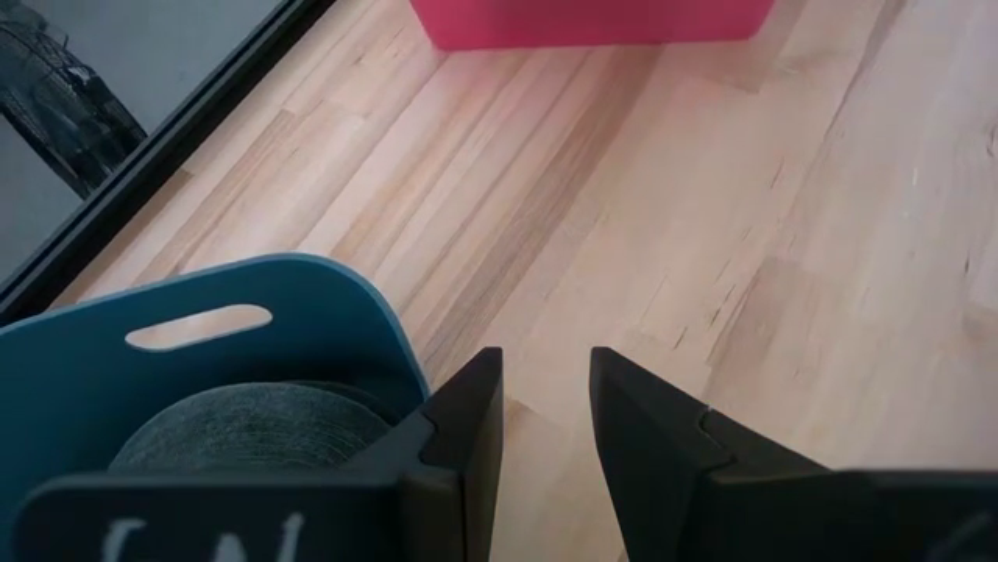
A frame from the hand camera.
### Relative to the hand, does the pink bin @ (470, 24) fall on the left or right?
left

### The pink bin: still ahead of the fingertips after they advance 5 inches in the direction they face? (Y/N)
Y

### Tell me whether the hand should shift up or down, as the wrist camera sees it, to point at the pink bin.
up

